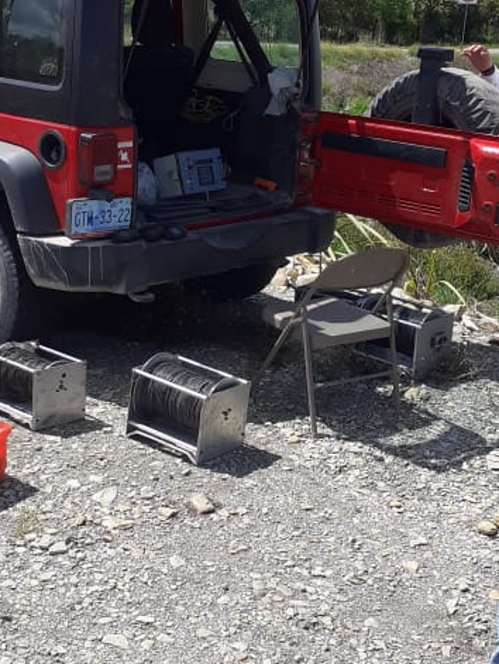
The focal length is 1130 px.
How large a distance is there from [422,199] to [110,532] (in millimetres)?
2529

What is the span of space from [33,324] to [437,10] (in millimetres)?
46517

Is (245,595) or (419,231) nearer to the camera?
(245,595)

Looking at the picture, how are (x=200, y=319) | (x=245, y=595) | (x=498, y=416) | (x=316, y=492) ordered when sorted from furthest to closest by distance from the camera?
(x=200, y=319)
(x=498, y=416)
(x=316, y=492)
(x=245, y=595)

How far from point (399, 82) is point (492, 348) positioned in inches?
65.2

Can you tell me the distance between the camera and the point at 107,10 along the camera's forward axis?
506cm

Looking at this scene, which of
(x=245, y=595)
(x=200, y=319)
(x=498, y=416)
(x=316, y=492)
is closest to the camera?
(x=245, y=595)

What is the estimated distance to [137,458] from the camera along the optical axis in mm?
4903

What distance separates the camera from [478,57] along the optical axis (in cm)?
614

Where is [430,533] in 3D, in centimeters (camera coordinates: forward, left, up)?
(450, -72, -80)

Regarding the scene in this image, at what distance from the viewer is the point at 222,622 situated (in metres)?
3.77

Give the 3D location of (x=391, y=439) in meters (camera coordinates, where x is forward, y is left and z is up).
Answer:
(5.35, -0.67, -0.51)

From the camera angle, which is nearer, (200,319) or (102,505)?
(102,505)

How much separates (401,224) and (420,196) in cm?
25

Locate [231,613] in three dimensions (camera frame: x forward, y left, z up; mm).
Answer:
(3823, 60, -953)

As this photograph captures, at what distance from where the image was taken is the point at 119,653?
11.7 ft

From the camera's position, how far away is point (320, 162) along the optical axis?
6.30 m

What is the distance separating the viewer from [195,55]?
642 cm

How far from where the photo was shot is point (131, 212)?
5377 mm

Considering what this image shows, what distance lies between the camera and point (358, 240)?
27.3ft

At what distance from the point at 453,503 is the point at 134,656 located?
1743 mm

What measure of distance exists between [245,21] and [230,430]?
2586mm
